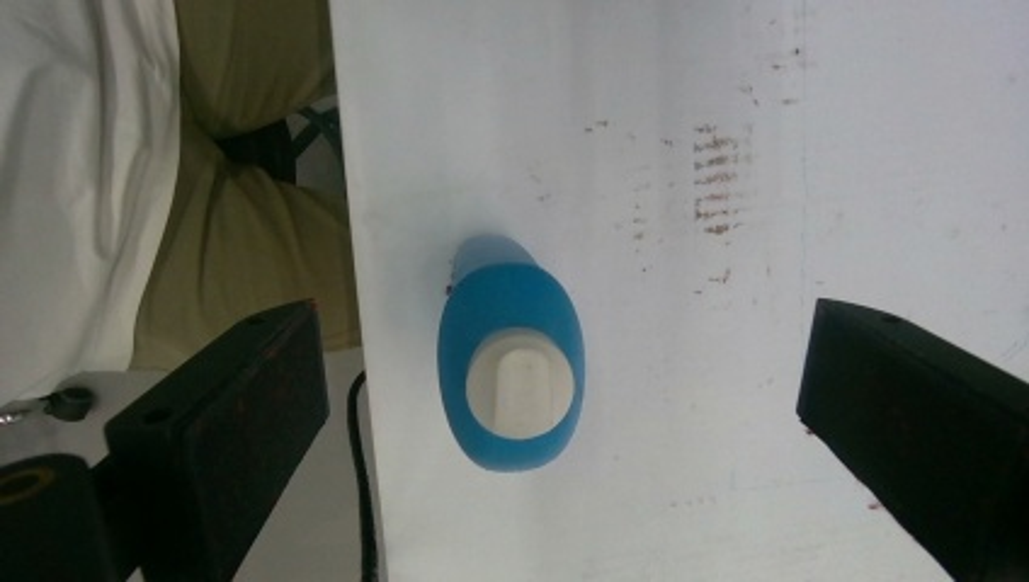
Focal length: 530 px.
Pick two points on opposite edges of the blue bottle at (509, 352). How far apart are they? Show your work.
True size ≈ 5.0 cm
Endpoints: (438, 352), (581, 352)
Apparent size = 581 − 438 = 143 px
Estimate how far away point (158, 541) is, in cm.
6.1
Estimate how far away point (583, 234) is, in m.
0.345
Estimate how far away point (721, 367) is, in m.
0.367
